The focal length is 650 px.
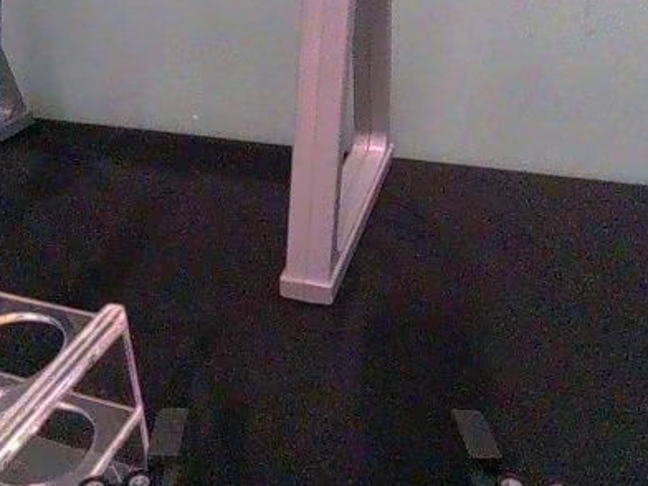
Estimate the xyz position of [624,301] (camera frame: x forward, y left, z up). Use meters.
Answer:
(0.309, -0.139, -0.027)

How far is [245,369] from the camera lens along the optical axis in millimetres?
265

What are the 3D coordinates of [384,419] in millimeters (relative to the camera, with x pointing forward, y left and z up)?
(244, -22, -65)

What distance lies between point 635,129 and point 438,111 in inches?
4.65

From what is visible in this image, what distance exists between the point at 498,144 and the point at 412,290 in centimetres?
16.0

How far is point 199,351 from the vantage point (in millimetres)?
273

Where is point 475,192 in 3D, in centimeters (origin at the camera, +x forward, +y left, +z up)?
(39.9, -9.1, 3.1)

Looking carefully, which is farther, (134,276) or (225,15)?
(225,15)

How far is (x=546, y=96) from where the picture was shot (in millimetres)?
405

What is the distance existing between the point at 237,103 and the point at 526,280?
242 millimetres

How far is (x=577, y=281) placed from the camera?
0.322m

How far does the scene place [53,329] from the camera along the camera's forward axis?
281mm

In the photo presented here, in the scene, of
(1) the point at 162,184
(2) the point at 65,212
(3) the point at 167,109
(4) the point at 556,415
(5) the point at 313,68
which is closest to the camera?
(4) the point at 556,415

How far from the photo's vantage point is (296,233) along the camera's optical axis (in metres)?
0.296

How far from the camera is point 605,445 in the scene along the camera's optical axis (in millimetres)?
236

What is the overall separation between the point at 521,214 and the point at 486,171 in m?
0.056

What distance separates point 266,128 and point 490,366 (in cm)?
25.9

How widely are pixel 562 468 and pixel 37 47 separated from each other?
0.445 metres

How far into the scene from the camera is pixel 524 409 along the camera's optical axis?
25.0 cm

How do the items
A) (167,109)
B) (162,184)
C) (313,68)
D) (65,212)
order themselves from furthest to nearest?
(167,109) → (162,184) → (65,212) → (313,68)

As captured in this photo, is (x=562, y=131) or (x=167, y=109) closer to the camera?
(x=562, y=131)

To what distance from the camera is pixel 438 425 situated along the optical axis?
242 mm

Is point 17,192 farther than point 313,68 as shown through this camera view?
Yes
